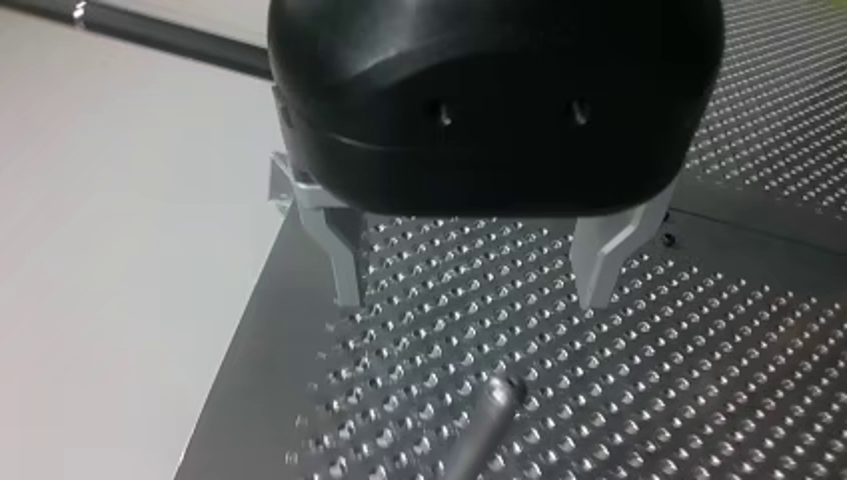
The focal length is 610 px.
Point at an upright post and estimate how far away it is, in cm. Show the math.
Position in the image: (488, 415)
Edge pixels: (469, 422), (501, 439)
Span in pixels = sqrt((501 - 469)^2 + (439 - 422)^2) = 36 px
True span ≈ 1.0 cm
Distance from the camera = focal length * true span / span in pixels = 610 * 1.0 / 36 = 16.9 cm
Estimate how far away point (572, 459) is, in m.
0.33
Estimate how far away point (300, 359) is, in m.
0.34
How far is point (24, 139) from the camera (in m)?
0.42
